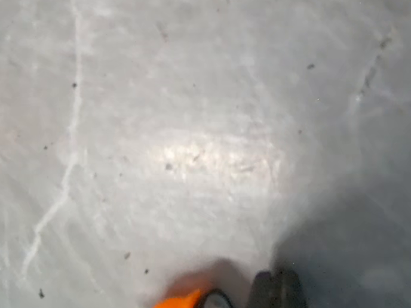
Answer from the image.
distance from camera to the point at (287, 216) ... 9.7cm
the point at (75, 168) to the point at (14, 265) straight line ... 4.6cm
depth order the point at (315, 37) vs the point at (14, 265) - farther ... the point at (14, 265)
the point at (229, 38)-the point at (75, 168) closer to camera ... the point at (229, 38)
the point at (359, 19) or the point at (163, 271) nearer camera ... the point at (359, 19)
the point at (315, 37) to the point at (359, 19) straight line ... 0.9cm
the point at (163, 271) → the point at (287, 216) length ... 4.1cm
